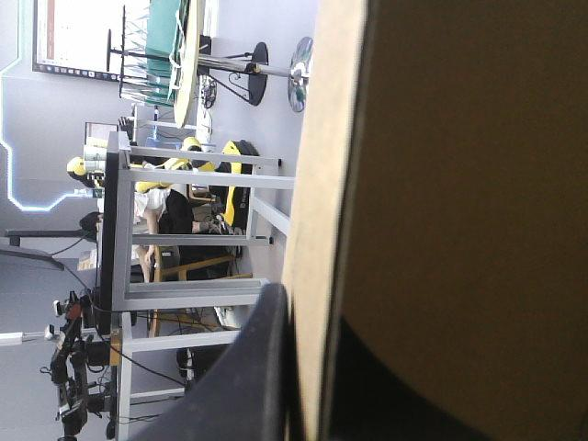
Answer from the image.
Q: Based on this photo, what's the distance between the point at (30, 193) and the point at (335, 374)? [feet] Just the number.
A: 17.9
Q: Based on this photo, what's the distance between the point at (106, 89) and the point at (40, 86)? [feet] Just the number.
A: 2.1
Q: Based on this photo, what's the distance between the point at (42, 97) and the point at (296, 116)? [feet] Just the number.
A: 10.9
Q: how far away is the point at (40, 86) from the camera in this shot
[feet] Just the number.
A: 16.2
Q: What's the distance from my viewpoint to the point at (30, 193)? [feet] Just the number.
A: 15.8
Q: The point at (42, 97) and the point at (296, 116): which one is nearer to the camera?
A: point at (296, 116)
